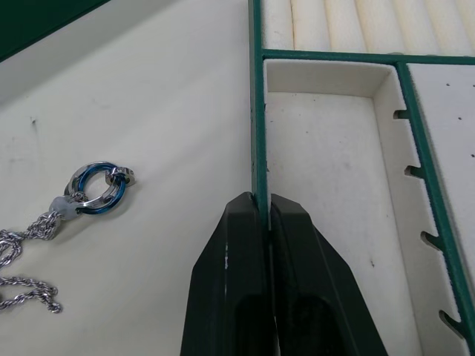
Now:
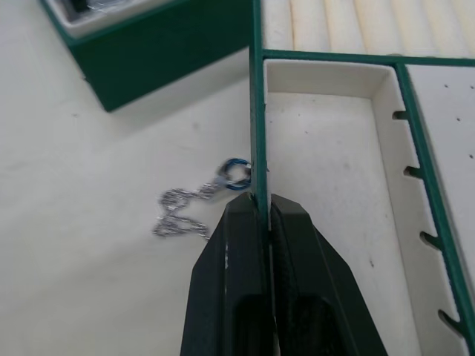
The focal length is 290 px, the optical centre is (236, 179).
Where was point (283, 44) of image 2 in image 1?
moved
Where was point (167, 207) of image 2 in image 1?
out of view
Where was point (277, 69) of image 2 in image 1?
moved
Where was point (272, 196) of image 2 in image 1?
on the gripper
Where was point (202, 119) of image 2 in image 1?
[37, 106]
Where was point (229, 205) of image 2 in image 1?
on the gripper
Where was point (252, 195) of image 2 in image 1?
on the gripper
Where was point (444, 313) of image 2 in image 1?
on the gripper
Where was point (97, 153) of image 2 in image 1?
out of view
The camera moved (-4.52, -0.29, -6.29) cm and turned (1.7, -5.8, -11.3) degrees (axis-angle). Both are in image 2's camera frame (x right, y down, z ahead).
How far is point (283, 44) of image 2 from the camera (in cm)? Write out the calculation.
Match in image 1: it moved, so can't triangulate
Depth by eye ≈ 11.9 cm
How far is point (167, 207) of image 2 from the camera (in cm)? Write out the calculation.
Match in image 1: out of view, so can't triangulate
Depth by eye ≈ 17.4 cm
